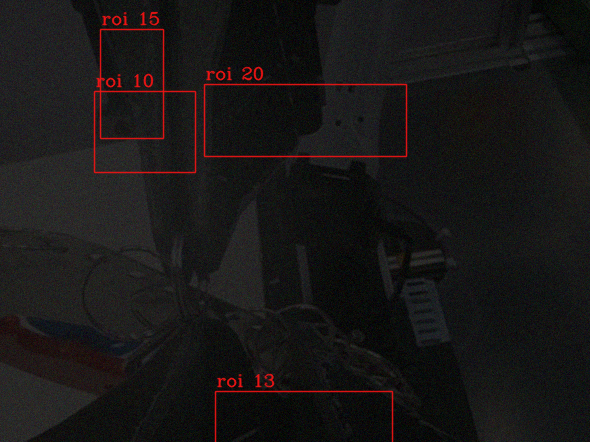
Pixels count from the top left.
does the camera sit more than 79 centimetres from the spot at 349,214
nope
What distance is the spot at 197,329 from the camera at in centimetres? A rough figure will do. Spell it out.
fourteen centimetres
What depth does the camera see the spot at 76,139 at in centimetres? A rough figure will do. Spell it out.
eighty-four centimetres
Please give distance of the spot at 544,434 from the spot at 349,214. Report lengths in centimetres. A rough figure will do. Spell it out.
twenty-four centimetres
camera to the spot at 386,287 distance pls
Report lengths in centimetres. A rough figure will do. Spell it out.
sixty-one centimetres
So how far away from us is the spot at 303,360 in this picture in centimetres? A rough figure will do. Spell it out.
eleven centimetres
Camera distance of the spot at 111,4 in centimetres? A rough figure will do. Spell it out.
fifteen centimetres
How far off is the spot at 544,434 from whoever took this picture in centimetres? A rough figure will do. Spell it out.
fifty centimetres
